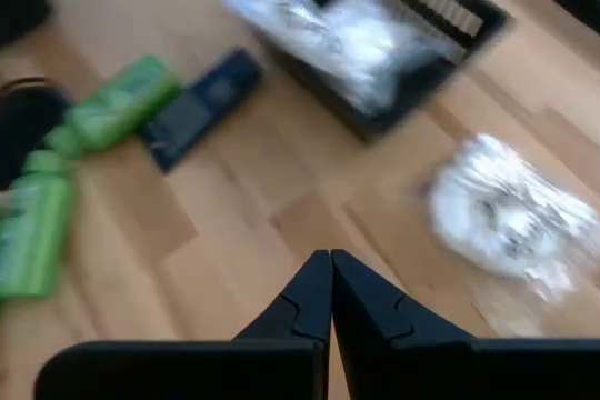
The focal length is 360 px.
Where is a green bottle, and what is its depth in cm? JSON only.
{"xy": [35, 223], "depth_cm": 22.9}
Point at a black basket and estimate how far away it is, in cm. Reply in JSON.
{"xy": [467, 21], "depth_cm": 22.8}
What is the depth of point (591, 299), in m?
0.20
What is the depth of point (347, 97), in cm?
22.3
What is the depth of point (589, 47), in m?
0.26
